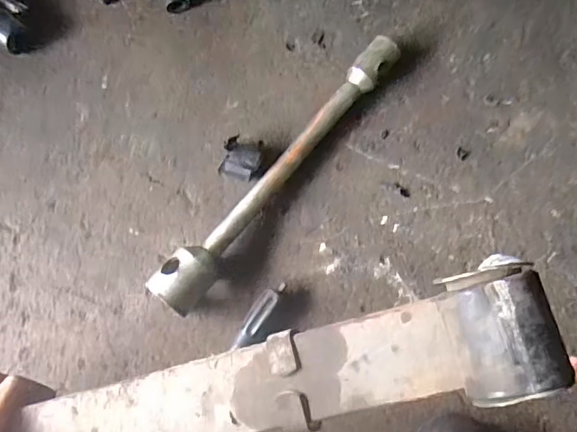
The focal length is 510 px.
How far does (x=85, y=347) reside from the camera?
0.57 metres

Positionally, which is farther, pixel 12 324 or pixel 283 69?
pixel 283 69

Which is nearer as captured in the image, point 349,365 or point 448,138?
point 349,365

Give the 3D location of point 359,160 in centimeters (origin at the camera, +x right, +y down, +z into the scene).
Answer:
(8.6, -6.7, 61.4)

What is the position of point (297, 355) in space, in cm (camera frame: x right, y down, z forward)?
(0.7, 10.2, 37.4)

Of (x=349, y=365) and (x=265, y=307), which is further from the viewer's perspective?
(x=265, y=307)

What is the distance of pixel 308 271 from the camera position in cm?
58.6

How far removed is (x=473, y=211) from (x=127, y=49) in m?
0.47

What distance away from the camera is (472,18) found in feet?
2.16

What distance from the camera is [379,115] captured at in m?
0.63

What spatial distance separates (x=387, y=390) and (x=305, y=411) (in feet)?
0.20

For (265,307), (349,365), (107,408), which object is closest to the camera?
(349,365)

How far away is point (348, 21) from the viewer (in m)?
0.65

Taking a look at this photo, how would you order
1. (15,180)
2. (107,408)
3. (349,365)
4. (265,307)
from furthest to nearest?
(15,180) > (265,307) > (107,408) > (349,365)

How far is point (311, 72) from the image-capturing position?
0.64 m

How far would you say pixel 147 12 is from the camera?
25.80 inches

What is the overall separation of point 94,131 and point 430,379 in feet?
1.59

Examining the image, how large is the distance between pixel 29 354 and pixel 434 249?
0.47m

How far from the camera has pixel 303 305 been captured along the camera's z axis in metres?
0.58

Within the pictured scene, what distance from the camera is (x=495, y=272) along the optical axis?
0.29m

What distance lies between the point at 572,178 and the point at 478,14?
0.785 ft

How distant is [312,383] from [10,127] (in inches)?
19.32

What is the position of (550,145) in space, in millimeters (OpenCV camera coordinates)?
(320, -86, 624)
